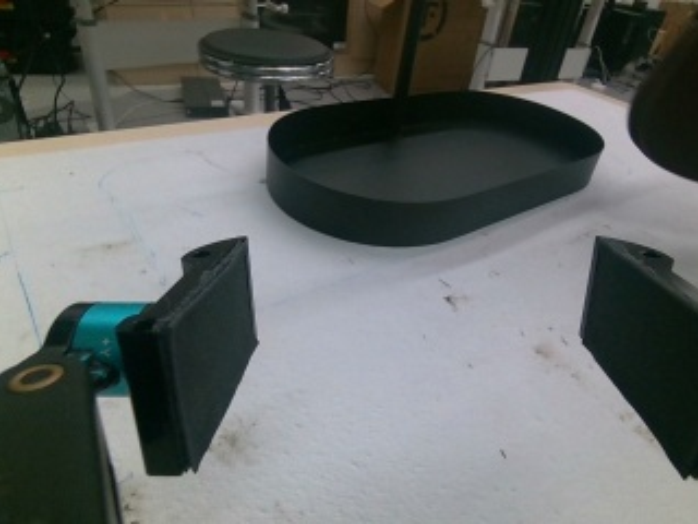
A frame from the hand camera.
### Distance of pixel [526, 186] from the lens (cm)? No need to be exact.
31 centimeters

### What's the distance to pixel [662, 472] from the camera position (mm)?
172 millimeters

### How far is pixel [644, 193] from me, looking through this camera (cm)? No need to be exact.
38 centimeters

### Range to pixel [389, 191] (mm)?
332 millimeters

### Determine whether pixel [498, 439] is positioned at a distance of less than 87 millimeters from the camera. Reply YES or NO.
NO

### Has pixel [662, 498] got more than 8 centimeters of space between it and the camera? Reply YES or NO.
YES

